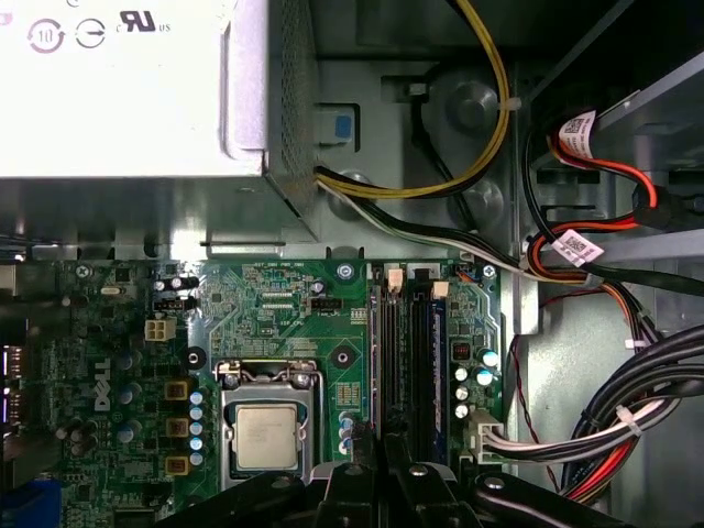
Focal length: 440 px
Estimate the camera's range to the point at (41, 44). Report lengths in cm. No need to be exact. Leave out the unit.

8

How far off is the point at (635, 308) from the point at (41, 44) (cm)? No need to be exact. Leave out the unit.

22

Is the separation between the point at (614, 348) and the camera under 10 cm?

no

